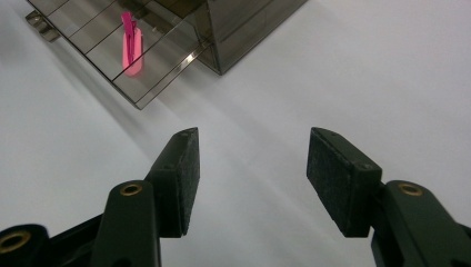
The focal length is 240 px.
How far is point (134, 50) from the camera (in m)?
0.178
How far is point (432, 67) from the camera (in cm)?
19.4
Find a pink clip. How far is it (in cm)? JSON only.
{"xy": [132, 35], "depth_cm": 18.0}
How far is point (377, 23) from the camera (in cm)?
21.9
